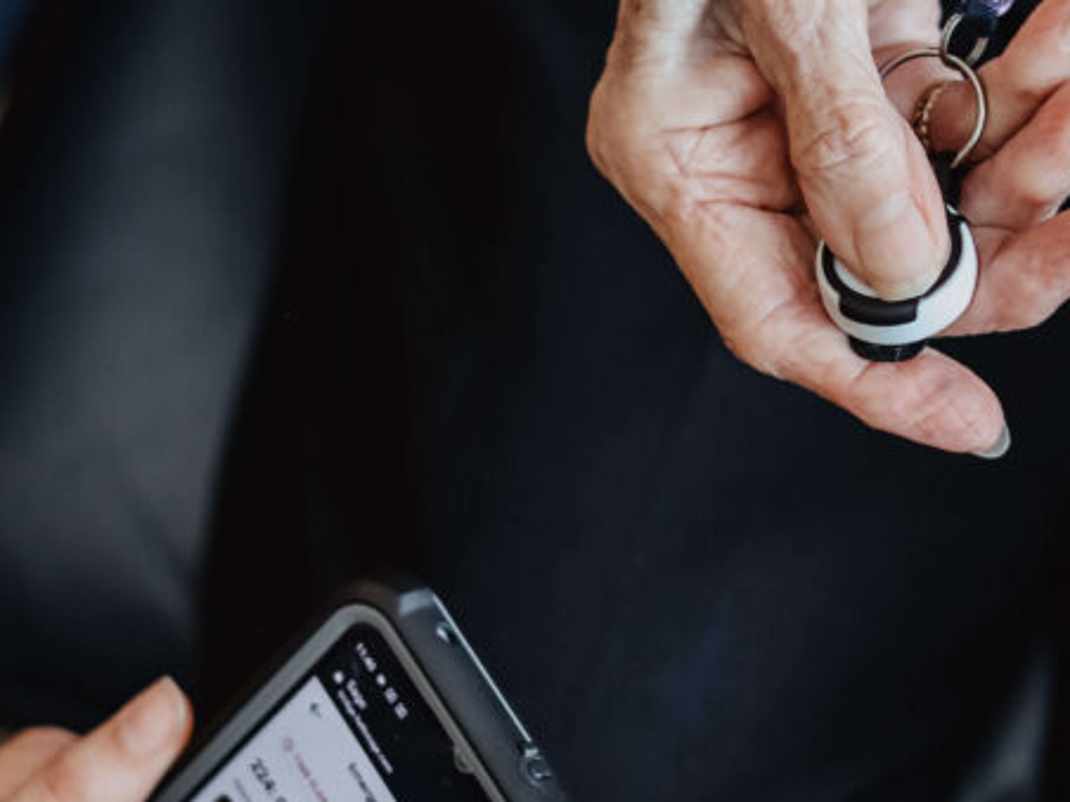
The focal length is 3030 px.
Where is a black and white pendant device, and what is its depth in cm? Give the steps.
Position in the image: (957, 268)
Edges: (879, 360), (967, 62)
Span in the image = √((967 - 879)² + (360 - 62)²) = 311 px
Actual span ≈ 5.9 cm
Depth = focal length × actual span / span in the image = 3030 × 5.9 / 311 = 57.5 cm
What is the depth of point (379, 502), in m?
0.688
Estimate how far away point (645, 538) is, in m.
0.658
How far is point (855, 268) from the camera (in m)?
0.575
